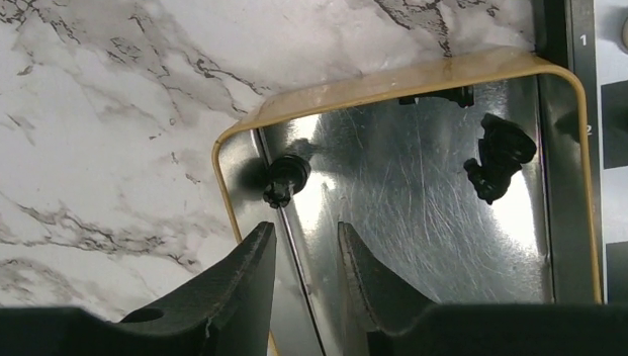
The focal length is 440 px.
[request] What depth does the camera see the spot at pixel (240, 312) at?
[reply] 3.3 in
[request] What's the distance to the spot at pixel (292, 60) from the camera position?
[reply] 7.1 in
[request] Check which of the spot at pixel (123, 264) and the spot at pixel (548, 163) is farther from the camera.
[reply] the spot at pixel (123, 264)
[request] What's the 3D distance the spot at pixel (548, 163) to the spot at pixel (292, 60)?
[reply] 4.4 in
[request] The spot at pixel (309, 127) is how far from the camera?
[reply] 7.4 in
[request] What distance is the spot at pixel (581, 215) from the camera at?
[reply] 5.4 in
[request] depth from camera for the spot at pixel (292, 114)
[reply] 5.4 in
